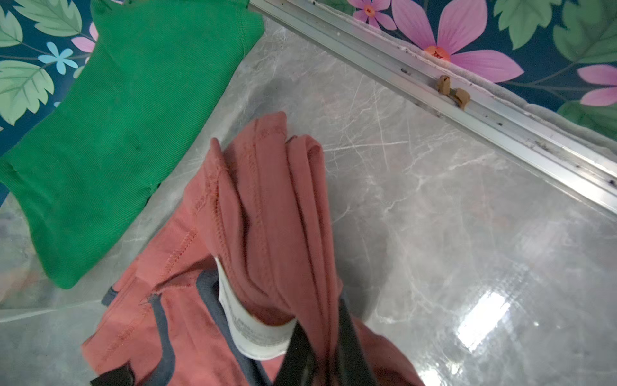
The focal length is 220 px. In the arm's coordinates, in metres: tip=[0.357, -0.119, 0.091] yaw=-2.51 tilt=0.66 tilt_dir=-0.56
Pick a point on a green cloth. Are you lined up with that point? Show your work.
Green cloth: at (84, 170)
Where the gripper would land if it went straight down: (345, 272)
Gap right in the image ≈ -0.281 m
Gap up in the image ≈ 0.087 m
Image right, in the arm's axes = (cos(yaw), sin(yaw)) = (cos(-2.51), sin(-2.51)) = (-0.807, -0.590)
Image up, in the arm's axes = (-sin(yaw), cos(yaw)) = (0.590, -0.807)
Move = gap right · image right + gap up · image up = -0.281 · (-0.807, -0.590) + 0.087 · (0.590, -0.807) = (0.278, 0.096) m
Target = tip + move = (0.357, -0.119) + (0.278, 0.096) = (0.635, -0.023) m
Length of the move = √(0.278² + 0.096²) = 0.294 m
Lined up (within 0.02 m)? 0.294 ≥ 0.02, so no
